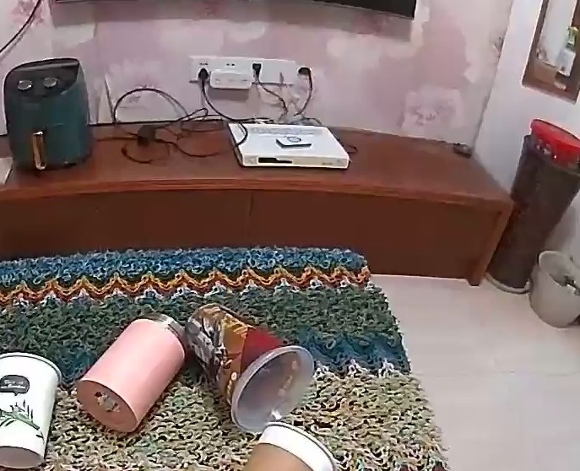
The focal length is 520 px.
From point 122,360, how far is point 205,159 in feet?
3.725

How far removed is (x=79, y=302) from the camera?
556 millimetres

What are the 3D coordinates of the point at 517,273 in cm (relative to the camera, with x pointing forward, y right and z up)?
(183.6, 85.7, -8.3)

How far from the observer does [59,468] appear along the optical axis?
1.267 ft

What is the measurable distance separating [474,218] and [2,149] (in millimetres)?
1531

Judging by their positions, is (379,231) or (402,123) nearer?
(379,231)

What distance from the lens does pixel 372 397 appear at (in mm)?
513

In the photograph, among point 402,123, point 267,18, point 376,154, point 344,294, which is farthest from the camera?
point 402,123

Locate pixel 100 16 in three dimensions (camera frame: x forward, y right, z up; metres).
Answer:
(1.441, -0.520, 0.711)

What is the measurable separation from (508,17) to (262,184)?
1140 millimetres

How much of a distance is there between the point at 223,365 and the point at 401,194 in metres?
1.213

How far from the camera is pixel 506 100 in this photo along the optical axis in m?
1.776

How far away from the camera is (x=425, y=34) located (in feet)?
5.517

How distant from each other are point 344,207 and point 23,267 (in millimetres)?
1081

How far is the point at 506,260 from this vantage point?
1825mm

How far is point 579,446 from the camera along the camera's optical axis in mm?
1342

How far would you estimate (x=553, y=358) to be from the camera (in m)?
1.631

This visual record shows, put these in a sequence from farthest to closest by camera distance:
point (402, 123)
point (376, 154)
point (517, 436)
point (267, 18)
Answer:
point (402, 123) > point (376, 154) > point (267, 18) > point (517, 436)

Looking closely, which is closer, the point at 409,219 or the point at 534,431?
the point at 534,431

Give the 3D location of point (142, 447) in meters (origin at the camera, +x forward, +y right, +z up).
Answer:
(0.419, -0.129, -0.186)

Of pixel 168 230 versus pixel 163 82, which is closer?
pixel 168 230

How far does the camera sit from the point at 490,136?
1.875 metres

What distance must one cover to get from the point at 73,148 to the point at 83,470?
1.172 m
